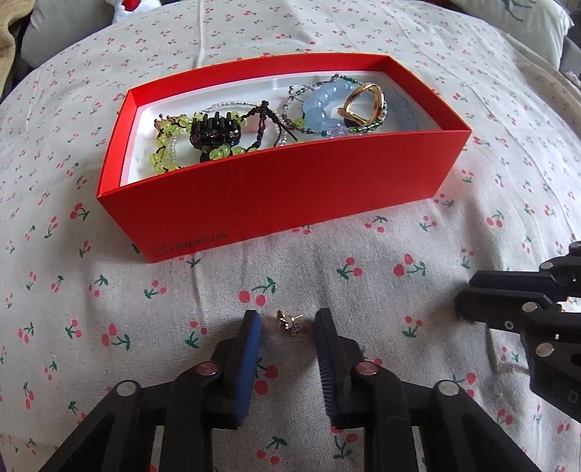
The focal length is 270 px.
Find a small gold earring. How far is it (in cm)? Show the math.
Location: (289, 325)
Edge pixels: (278, 320), (300, 326)
Size in pixels = √((300 − 278)² + (326 − 320)²) = 23 px
Actual size ≈ 1.0 cm
Distance from the camera = focal length × actual size / size in pixels = 270 × 1.0 / 23 = 11.7 cm
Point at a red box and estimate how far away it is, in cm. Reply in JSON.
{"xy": [212, 203], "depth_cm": 10.8}
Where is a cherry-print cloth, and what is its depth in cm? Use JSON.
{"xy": [89, 317], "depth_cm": 11.1}
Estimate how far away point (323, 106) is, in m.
0.134
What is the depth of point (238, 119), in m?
0.124
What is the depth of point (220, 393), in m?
0.070
